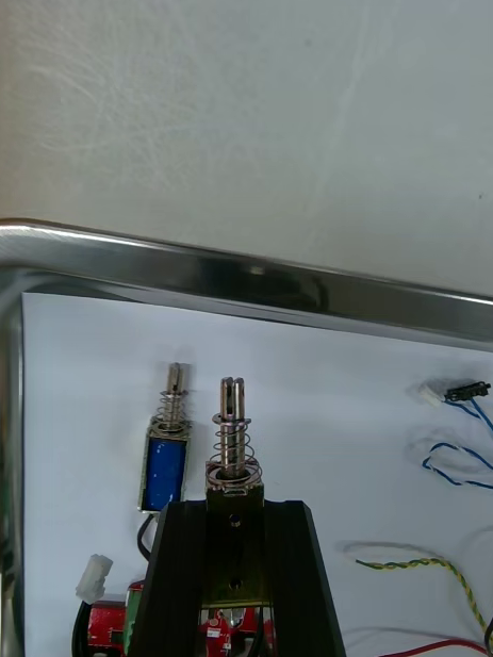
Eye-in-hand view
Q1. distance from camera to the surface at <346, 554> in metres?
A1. Roughly 0.178m

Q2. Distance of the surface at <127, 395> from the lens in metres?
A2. Roughly 0.148m

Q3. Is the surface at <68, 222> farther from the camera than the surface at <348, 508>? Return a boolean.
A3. False

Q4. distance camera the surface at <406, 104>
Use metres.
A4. Roughly 0.128m

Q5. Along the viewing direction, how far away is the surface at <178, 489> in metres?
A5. Roughly 0.145m

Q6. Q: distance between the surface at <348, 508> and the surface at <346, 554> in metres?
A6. Roughly 0.024m

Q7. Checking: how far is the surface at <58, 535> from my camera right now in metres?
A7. Roughly 0.164m

